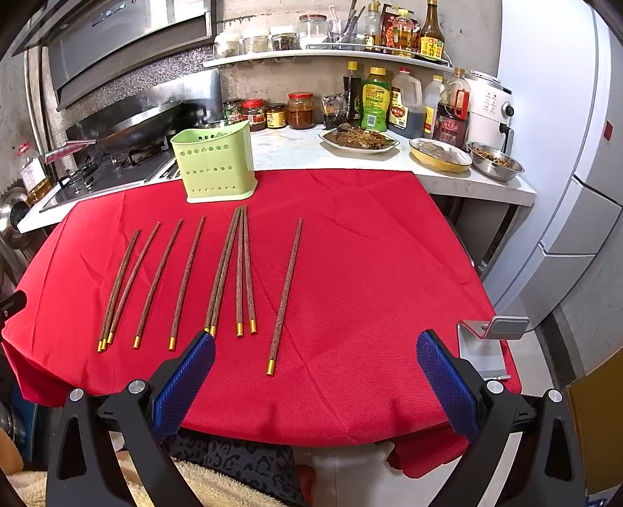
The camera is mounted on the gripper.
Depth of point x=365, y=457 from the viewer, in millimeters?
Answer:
approx. 664 millimeters
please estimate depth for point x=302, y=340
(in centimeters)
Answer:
approx. 25.4 centimeters
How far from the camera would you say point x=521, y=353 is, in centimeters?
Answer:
approx. 79.9 centimeters
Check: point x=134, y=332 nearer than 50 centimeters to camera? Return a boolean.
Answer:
true
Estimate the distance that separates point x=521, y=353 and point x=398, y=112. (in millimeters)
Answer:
approx. 1181 millimeters
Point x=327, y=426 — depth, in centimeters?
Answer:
approx. 18.7 centimeters
